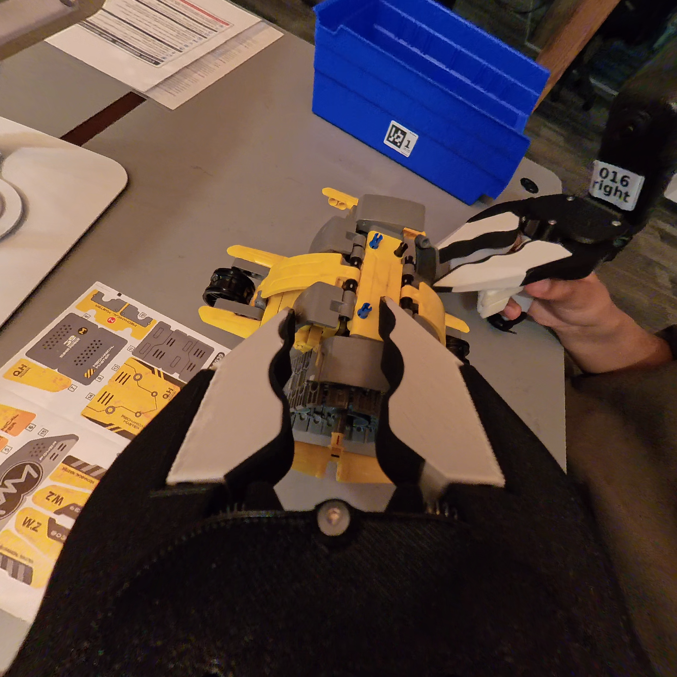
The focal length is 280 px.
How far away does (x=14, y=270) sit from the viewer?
8.91 inches

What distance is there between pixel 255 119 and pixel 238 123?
0.085 ft

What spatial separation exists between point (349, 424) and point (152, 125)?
1.311 feet

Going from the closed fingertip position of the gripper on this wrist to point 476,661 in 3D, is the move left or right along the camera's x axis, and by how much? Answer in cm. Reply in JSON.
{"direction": "right", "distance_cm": 1.8}

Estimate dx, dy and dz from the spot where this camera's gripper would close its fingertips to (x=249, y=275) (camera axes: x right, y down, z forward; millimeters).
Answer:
(-66, -32, 58)

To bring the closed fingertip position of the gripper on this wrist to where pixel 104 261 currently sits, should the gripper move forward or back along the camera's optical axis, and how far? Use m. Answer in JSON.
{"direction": "forward", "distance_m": 0.098}

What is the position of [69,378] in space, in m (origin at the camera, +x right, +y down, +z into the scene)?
(-0.200, 0.030, 0.211)

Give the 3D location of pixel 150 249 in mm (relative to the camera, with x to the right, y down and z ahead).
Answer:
(-176, -83, 266)

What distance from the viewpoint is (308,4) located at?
81.08 inches

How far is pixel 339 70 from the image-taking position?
34.4 cm

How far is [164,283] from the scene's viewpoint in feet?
0.84

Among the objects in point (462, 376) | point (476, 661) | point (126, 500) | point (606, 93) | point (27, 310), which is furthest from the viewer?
point (606, 93)

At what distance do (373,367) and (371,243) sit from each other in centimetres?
7.7

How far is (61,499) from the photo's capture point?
184 mm

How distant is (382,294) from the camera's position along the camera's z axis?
0.519 ft

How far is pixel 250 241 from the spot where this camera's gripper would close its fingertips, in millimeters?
192

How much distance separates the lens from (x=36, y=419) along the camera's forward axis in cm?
19.7

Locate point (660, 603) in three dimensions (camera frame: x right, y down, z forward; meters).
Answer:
(0.225, 0.185, 0.199)

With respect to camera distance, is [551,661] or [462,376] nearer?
[551,661]

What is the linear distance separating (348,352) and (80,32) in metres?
0.54

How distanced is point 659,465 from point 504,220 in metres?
0.25

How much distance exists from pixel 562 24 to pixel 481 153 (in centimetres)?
266.9

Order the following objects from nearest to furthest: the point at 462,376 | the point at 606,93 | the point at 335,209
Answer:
the point at 462,376 → the point at 335,209 → the point at 606,93

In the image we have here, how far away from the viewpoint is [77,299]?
23.3 centimetres

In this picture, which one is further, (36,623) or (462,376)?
(462,376)

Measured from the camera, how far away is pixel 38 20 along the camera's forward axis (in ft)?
0.50

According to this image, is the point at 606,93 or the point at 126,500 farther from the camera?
the point at 606,93
